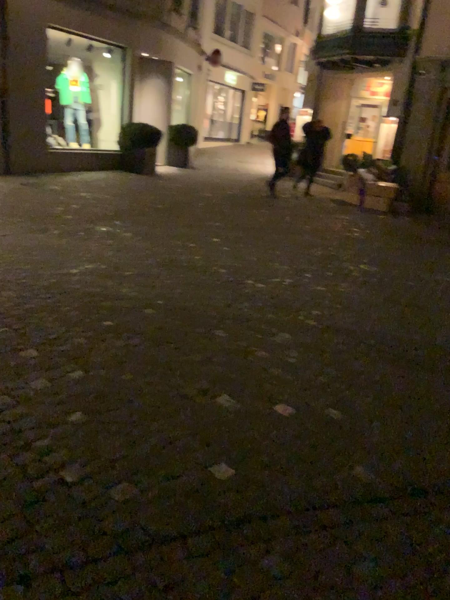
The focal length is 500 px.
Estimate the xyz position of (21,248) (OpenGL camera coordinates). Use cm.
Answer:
(-193, 43, -475)

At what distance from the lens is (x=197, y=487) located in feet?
6.50

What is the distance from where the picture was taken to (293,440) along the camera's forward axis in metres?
2.37

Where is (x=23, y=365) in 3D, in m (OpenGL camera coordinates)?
(-1.09, -0.39, -2.70)

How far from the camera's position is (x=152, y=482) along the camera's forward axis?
1.98 metres

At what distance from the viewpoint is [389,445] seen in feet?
7.99

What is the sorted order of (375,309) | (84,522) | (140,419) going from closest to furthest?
(84,522) → (140,419) → (375,309)

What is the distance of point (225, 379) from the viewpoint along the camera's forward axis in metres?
2.83

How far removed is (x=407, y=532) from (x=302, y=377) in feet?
3.86

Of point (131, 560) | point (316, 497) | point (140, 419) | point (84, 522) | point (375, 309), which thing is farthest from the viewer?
point (375, 309)

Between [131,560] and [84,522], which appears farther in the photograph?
[84,522]

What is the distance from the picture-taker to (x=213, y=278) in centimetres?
457

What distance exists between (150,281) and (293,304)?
4.06 ft

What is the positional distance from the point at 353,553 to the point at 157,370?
1446 millimetres

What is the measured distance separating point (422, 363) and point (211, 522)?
2125mm

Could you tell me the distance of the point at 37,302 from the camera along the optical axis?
11.7ft

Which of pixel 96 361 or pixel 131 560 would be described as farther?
pixel 96 361

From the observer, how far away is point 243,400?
264 centimetres

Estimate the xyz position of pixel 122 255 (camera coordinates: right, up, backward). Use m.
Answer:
(-1.01, 0.37, -4.92)

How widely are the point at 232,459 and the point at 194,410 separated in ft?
1.30

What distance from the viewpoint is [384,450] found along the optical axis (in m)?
2.39

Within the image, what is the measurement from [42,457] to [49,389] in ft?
1.74
